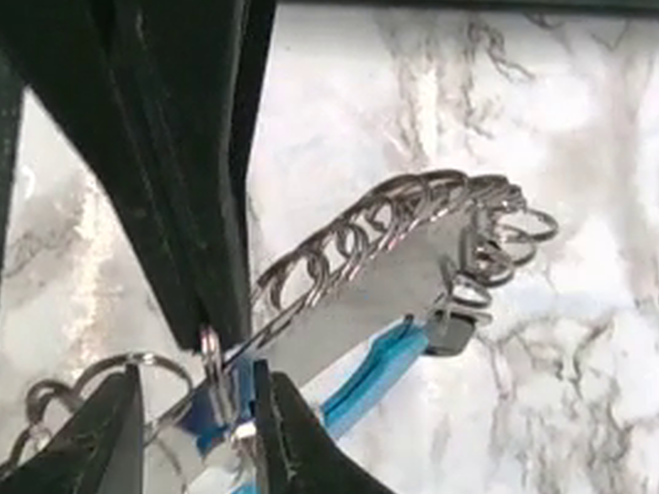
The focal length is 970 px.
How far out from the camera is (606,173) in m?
0.406

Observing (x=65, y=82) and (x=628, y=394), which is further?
(x=628, y=394)

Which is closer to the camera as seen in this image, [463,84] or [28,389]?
[28,389]

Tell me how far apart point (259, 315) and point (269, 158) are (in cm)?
23.2

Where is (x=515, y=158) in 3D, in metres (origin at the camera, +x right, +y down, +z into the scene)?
(0.075, -0.036, 0.407)

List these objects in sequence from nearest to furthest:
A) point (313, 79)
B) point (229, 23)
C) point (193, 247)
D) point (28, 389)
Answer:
1. point (229, 23)
2. point (193, 247)
3. point (28, 389)
4. point (313, 79)

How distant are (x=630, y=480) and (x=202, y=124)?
0.972 ft

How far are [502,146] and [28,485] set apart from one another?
1.094 feet

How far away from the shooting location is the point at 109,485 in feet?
0.383

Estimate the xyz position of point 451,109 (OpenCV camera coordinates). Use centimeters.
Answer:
(5.0, -5.7, 41.2)

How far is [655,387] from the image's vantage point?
0.385 m

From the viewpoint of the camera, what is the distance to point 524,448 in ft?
1.243

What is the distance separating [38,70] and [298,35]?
0.997ft

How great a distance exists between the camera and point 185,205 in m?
0.143

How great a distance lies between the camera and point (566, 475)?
37.6 cm

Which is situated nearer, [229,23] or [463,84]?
[229,23]

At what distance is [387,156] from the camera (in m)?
0.406

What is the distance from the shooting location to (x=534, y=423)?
0.381 m

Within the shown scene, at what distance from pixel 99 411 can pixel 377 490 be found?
0.149 feet

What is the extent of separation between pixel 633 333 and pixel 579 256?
36 millimetres

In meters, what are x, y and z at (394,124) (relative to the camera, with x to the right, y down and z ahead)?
(0.026, -0.051, 0.410)

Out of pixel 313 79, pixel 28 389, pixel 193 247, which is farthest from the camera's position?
pixel 313 79

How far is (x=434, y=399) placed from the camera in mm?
383
